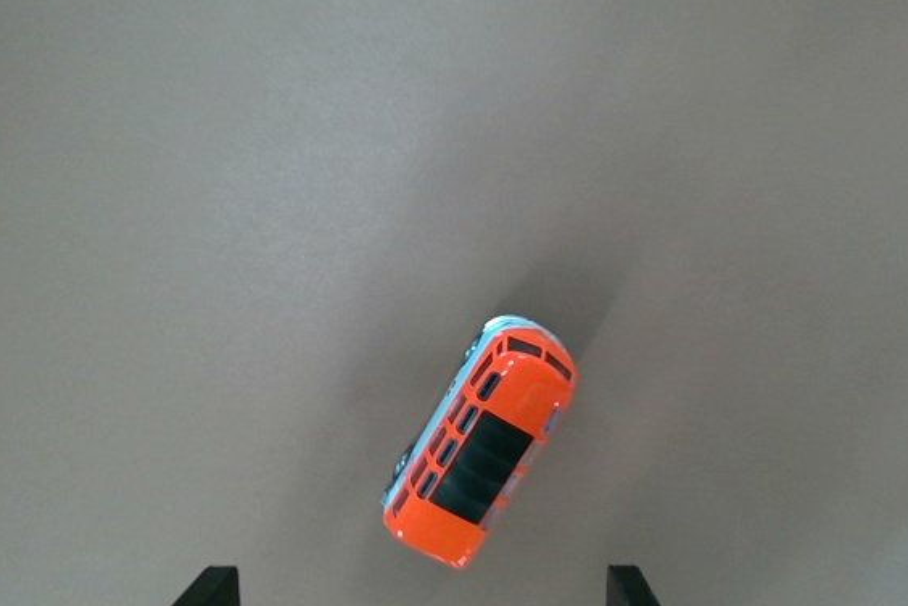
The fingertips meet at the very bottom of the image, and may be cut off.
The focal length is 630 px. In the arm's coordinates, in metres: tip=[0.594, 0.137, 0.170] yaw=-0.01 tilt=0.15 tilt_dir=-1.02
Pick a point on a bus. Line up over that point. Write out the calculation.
Bus: at (480, 445)
Spot straight below the gripper: (418, 390)
Offset right in the image ~ 0.027 m
Offset up in the image ~ -0.011 m
Image right, in the arm's axes = (cos(yaw), sin(yaw)) = (cos(-0.01), sin(-0.01)) = (1.000, -0.010)
Image up, in the arm's axes = (-sin(yaw), cos(yaw)) = (0.010, 1.000)
Move = offset right * image right + offset up * image up = 0.027 * (1.000, -0.010) + (-0.011) * (0.010, 1.000) = (0.027, -0.011) m
Target = tip + move = (0.594, 0.137) + (0.027, -0.011) = (0.621, 0.126) m
Distance to move = sqrt(0.027**2 + (-0.011)**2) = 0.029 m
Lined up already (within 0.02 m)? 0.029 >= 0.02, so no
